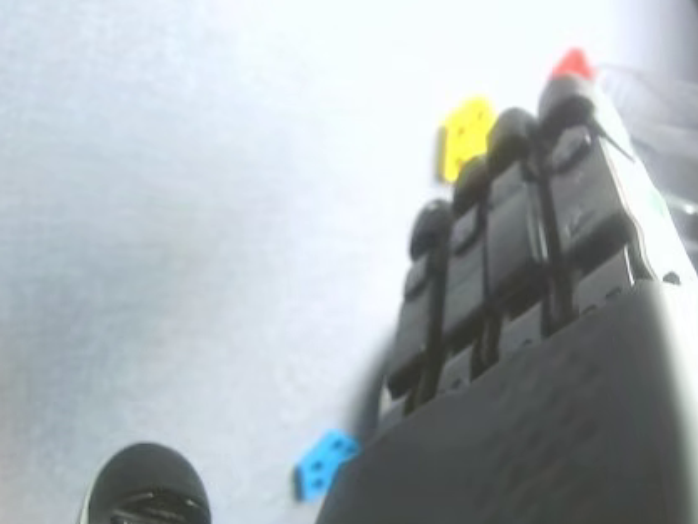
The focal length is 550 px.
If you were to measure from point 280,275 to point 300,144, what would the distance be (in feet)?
0.230

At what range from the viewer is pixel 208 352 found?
0.290 m

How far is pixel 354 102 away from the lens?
30.9 centimetres

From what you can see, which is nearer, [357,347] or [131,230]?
[131,230]

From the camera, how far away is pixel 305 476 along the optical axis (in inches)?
14.26

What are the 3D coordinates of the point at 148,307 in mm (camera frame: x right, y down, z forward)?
(-89, 21, 263)

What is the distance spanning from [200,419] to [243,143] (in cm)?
14.3

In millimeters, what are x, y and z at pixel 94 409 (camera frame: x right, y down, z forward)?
(-112, 66, 260)

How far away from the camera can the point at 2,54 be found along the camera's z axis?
8.62 inches

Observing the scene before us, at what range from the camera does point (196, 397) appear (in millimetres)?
293

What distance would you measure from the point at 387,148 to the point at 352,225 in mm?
51

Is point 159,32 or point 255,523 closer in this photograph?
point 159,32

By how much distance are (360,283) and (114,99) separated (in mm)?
168

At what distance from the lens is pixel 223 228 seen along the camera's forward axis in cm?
27.7

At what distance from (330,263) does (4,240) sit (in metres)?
0.155

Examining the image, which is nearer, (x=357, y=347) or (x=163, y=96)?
(x=163, y=96)

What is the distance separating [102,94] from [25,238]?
6.4 cm

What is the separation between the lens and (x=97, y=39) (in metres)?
0.235

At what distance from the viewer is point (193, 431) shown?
297 mm

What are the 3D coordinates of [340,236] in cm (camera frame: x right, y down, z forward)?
(-0.5, -1.5, 32.8)

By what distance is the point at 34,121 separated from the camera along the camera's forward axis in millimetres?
227
